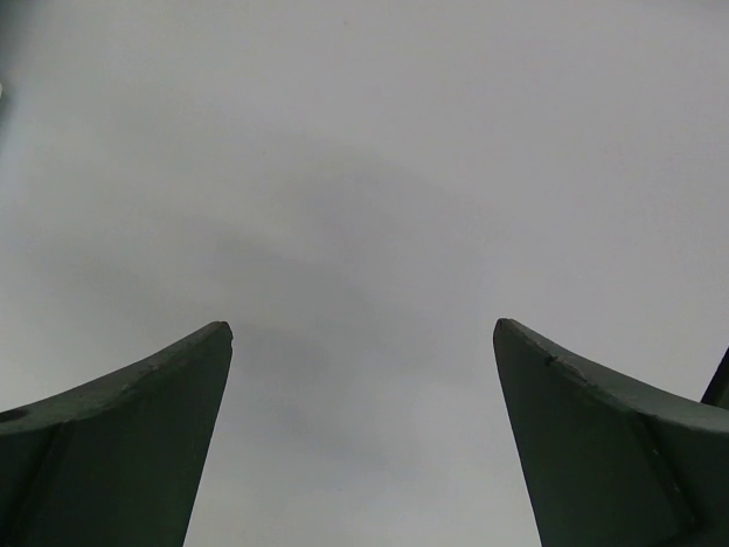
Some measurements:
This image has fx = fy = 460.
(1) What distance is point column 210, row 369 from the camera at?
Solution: Approximately 13.0 centimetres
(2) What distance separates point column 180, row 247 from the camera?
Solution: Approximately 28.1 centimetres
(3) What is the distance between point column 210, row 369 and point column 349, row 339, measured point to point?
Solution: Approximately 15.2 centimetres
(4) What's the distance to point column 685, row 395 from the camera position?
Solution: Approximately 26.9 centimetres
